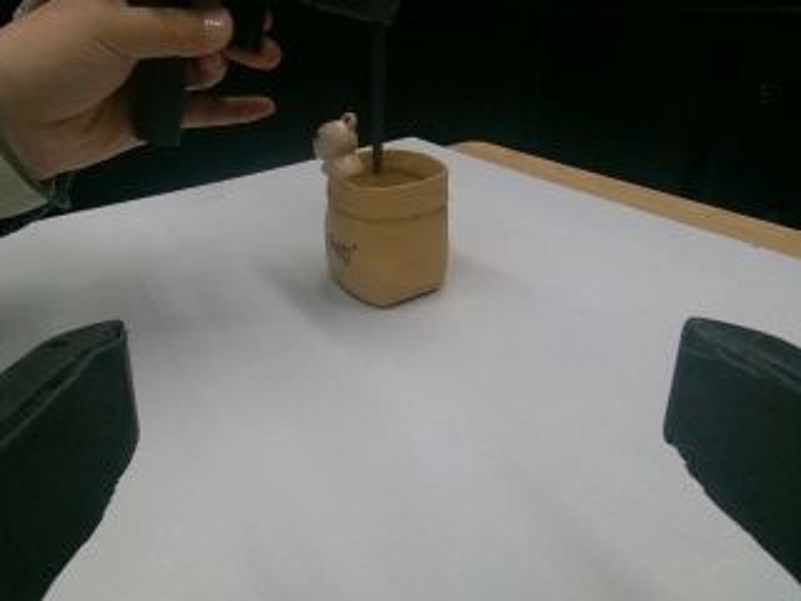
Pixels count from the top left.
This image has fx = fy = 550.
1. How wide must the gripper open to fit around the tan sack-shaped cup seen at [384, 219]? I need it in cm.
7.2 cm
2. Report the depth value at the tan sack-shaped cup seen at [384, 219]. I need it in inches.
12.0 in
